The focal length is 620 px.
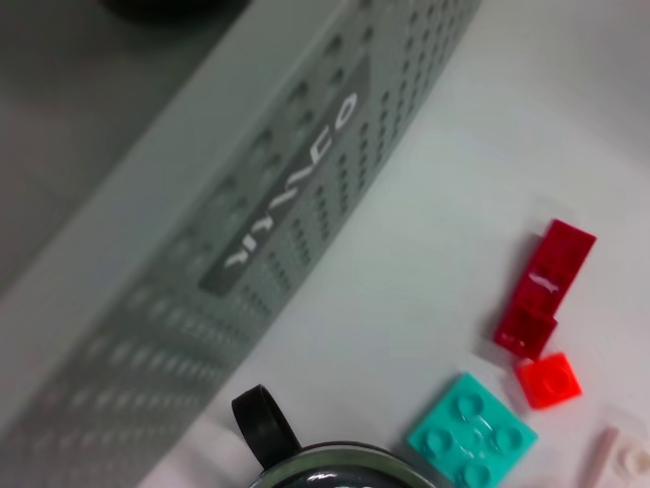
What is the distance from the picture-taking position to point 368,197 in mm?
242

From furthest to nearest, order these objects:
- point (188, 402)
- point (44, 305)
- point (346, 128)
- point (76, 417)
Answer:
point (188, 402)
point (346, 128)
point (76, 417)
point (44, 305)

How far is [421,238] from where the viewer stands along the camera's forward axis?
23.7 centimetres

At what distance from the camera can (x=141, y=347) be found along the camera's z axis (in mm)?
113

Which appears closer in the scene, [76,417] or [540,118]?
[76,417]

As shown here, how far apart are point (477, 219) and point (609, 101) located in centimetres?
7.2

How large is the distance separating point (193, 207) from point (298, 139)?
0.108ft

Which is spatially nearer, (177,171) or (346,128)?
(177,171)

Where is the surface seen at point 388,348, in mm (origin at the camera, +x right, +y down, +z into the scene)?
(26, 37, 228)

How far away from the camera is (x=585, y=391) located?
0.729 feet

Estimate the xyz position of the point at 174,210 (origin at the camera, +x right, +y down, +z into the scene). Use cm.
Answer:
(-2.0, -0.5, 8.5)

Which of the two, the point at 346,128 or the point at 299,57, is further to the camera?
the point at 346,128

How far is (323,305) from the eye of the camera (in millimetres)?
233

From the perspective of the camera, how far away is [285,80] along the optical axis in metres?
0.093

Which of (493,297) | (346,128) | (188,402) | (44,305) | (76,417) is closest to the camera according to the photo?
(44,305)

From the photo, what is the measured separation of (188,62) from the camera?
10.22 inches

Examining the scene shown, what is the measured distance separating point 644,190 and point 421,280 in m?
0.092

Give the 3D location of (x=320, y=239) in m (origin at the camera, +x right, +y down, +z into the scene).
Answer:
(0.001, -0.003, 0.207)

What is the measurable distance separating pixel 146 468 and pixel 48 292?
13.7 cm

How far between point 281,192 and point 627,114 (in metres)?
0.178

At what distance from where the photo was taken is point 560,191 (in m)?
0.240

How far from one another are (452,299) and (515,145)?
0.067 meters

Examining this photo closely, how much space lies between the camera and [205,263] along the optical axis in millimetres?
114
